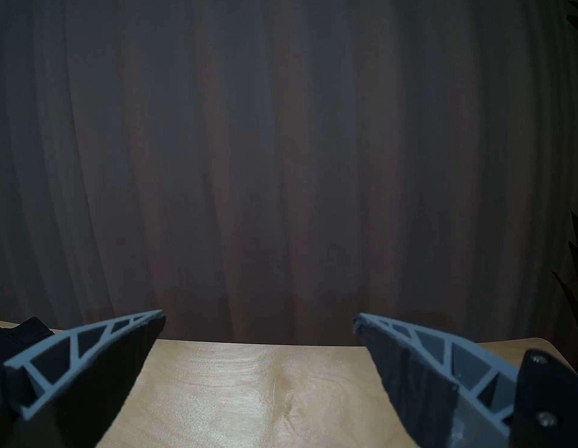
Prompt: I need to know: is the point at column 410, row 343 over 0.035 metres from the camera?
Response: Yep.

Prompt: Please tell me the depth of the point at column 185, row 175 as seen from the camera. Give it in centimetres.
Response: 88.9 centimetres.

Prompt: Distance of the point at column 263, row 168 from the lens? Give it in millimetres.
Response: 849 millimetres.

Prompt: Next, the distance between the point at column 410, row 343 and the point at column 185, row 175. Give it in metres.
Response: 0.903 metres.

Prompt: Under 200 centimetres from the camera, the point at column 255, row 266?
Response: Yep.

